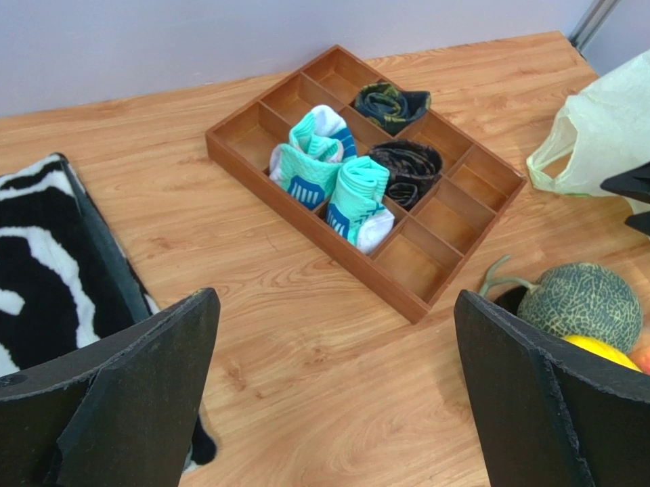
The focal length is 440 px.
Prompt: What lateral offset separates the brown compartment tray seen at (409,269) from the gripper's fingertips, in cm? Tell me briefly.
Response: Roughly 8.7 centimetres to the right.

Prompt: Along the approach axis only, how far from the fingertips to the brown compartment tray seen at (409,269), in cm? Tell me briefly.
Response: Around 25.3 centimetres forward.

